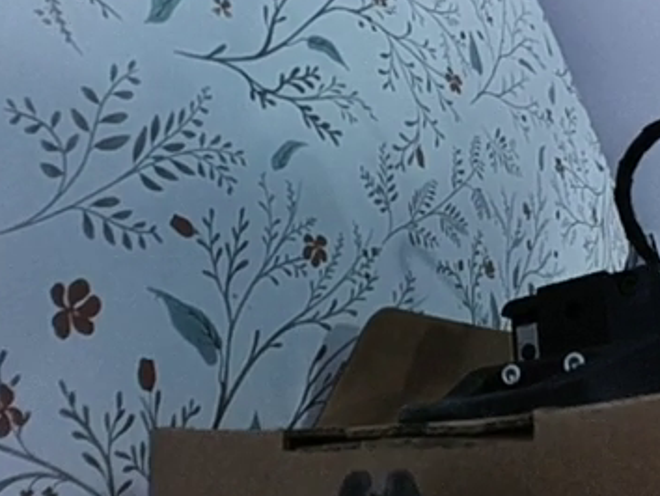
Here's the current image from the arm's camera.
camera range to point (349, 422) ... 23.1 centimetres
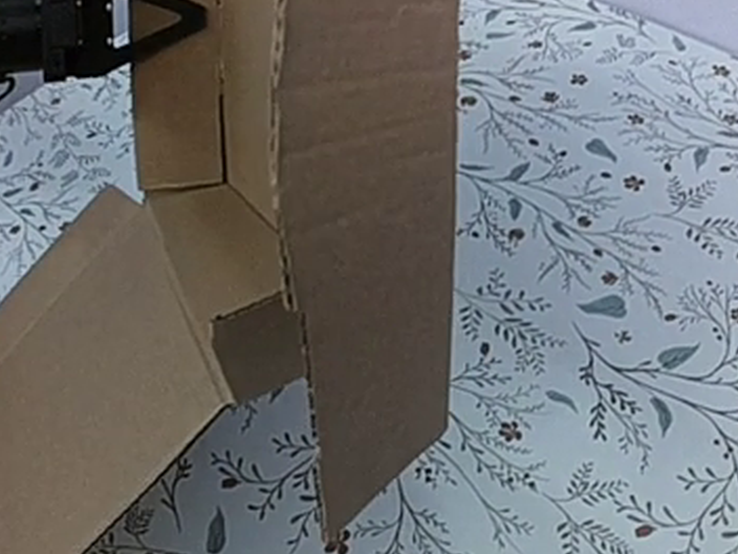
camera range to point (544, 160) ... 56.6 centimetres
